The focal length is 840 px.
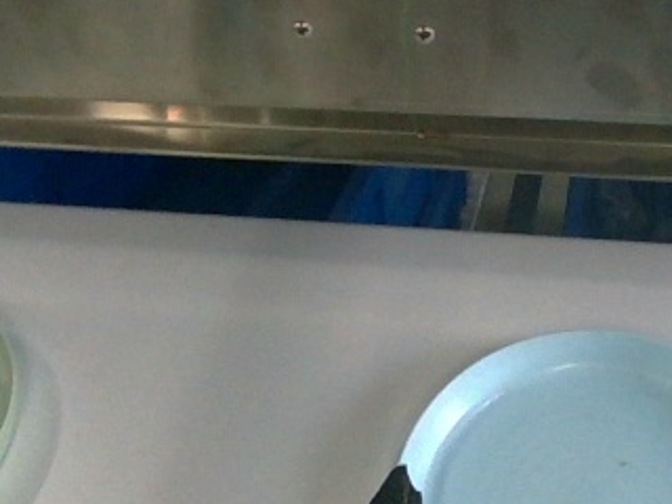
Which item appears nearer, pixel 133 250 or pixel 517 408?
pixel 517 408

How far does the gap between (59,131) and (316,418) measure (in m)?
0.214

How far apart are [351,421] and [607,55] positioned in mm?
217

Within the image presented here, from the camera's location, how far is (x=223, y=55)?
1.400 feet

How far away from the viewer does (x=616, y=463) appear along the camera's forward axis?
14.88 inches

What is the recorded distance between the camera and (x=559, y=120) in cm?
39.5

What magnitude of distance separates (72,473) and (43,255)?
0.577ft

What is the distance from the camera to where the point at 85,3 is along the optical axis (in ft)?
1.403

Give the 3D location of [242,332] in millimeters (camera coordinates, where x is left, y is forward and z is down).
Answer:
(52, 485, 46)

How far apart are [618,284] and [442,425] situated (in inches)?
5.56

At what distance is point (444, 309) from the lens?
0.472 metres

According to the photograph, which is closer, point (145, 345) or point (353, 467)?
point (353, 467)

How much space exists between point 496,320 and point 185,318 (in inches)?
7.06

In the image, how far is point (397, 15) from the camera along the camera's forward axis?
385 millimetres

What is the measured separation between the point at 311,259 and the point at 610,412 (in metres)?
0.208

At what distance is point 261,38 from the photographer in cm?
41.4

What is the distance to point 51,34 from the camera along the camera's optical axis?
0.446 meters

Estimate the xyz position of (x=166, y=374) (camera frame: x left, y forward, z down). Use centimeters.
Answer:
(9.0, 47.1, 6.7)

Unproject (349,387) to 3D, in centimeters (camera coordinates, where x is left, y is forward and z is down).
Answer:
(-0.7, 44.3, 7.2)

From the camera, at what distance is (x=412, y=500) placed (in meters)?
0.090

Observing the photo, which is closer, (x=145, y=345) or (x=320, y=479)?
(x=320, y=479)
